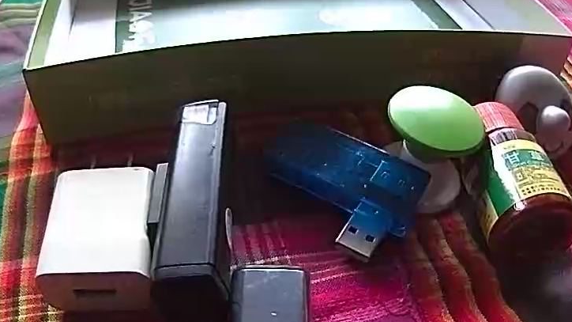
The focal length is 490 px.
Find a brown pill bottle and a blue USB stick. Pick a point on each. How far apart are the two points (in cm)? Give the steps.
Brown pill bottle: pixel (529, 218), depth ≈ 12.9 cm
Blue USB stick: pixel (332, 164), depth ≈ 15.6 cm
Gap in the image plane ≈ 5.9 cm
Depth gap = 15.6 - 12.9 = 2.7 cm
Straight-line distance = √(gap in the image plane² + depth gap²) = √(5.9² + 2.7²) = 6.5 cm
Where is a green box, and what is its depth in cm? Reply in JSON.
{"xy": [257, 15], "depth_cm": 24.2}
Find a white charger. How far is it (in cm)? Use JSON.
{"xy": [95, 250], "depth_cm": 12.5}
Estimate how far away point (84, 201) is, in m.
0.14
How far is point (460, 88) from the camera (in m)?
0.20
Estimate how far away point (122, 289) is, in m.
0.13
